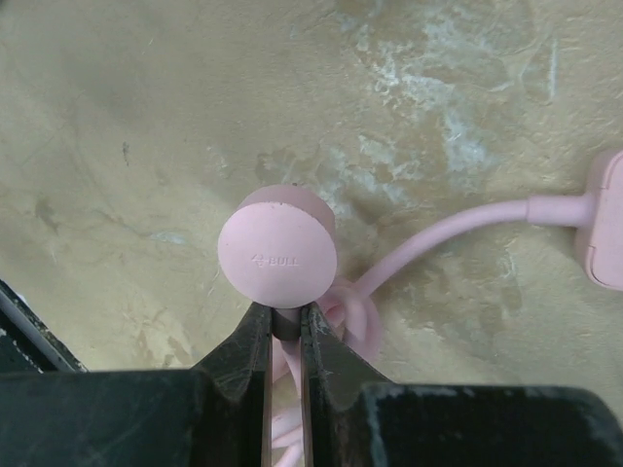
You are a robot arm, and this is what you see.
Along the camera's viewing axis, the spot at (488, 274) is 17 centimeters out.
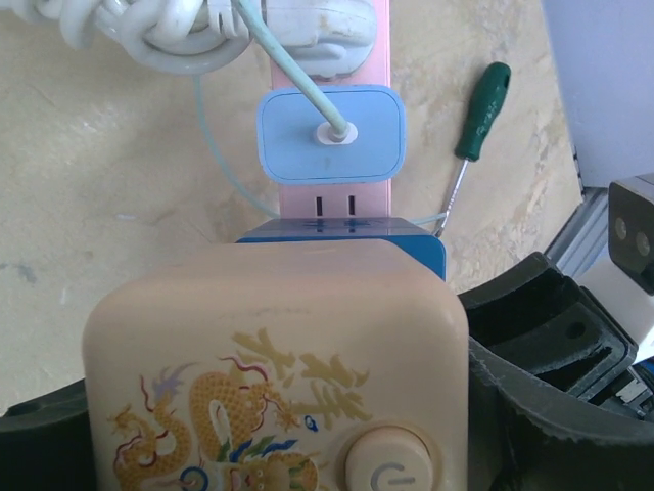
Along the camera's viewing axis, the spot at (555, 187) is 50 centimeters out.
